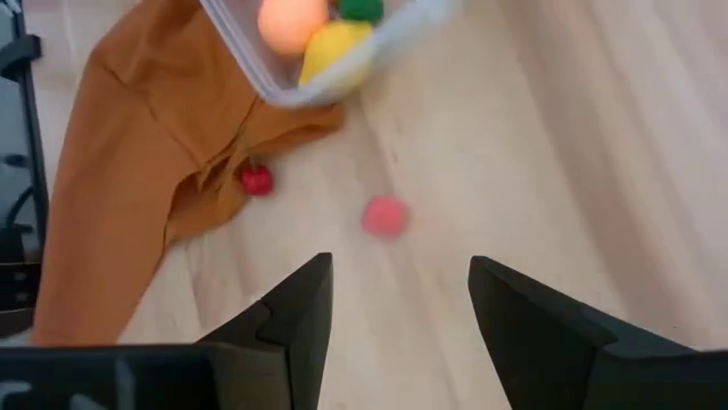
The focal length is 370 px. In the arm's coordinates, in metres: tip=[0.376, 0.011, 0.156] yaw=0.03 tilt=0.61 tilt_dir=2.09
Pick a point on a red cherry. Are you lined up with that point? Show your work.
Red cherry: pixel (256, 178)
Going straight down, the gripper lands at: (445, 272)
Offset right in the image ≈ -0.133 m
Offset up in the image ≈ 0.069 m
Image right, in the arm's axes = (cos(yaw), sin(yaw)) = (cos(0.03), sin(0.03)) = (1.000, 0.030)
Image up, in the arm's axes = (-sin(yaw), cos(yaw)) = (-0.030, 1.000)
Move = offset right × image right + offset up × image up = -0.133 × (1.000, 0.030) + 0.069 × (-0.030, 1.000) = (-0.135, 0.065) m
New position = tip + move = (0.376, 0.011) + (-0.135, 0.065) = (0.241, 0.076) m
Distance to move = √((-0.135)² + 0.065²) = 0.150 m
Lined up (within 0.02 m)? 0.150 ≥ 0.02, so no
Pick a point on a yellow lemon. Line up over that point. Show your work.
Yellow lemon: pixel (342, 33)
Going straight down, the gripper lands at: (445, 272)
Offset right in the image ≈ -0.056 m
Offset up in the image ≈ 0.157 m
Image right, in the arm's axes = (cos(yaw), sin(yaw)) = (cos(0.03), sin(0.03)) = (1.000, 0.030)
Image up, in the arm's axes = (-sin(yaw), cos(yaw)) = (-0.030, 1.000)
Move = offset right × image right + offset up × image up = -0.056 × (1.000, 0.030) + 0.157 × (-0.030, 1.000) = (-0.061, 0.155) m
New position = tip + move = (0.376, 0.011) + (-0.061, 0.155) = (0.315, 0.166) m
Distance to move = √((-0.061)² + 0.155²) = 0.167 m
Already lined up (within 0.02 m)? 0.167 ≥ 0.02, so no
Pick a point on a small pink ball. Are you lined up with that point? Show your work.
Small pink ball: pixel (385, 212)
Going straight down, the gripper lands at: (445, 272)
Offset right in the image ≈ -0.035 m
Offset up in the image ≈ 0.039 m
Image right, in the arm's axes = (cos(yaw), sin(yaw)) = (cos(0.03), sin(0.03)) = (1.000, 0.030)
Image up, in the arm's axes = (-sin(yaw), cos(yaw)) = (-0.030, 1.000)
Move = offset right × image right + offset up × image up = -0.035 × (1.000, 0.030) + 0.039 × (-0.030, 1.000) = (-0.036, 0.038) m
New position = tip + move = (0.376, 0.011) + (-0.036, 0.038) = (0.340, 0.049) m
Distance to move = √((-0.036)² + 0.038²) = 0.052 m
Lined up (within 0.02 m)? 0.052 ≥ 0.02, so no
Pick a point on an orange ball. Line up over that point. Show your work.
Orange ball: pixel (291, 18)
Going straight down, the gripper lands at: (445, 272)
Offset right in the image ≈ -0.092 m
Offset up in the image ≈ 0.171 m
Image right, in the arm's axes = (cos(yaw), sin(yaw)) = (cos(0.03), sin(0.03)) = (1.000, 0.030)
Image up, in the arm's axes = (-sin(yaw), cos(yaw)) = (-0.030, 1.000)
Move = offset right × image right + offset up × image up = -0.092 × (1.000, 0.030) + 0.171 × (-0.030, 1.000) = (-0.097, 0.168) m
New position = tip + move = (0.376, 0.011) + (-0.097, 0.168) = (0.279, 0.179) m
Distance to move = √((-0.097)² + 0.168²) = 0.194 m
Already lined up (within 0.02 m)? 0.194 ≥ 0.02, so no
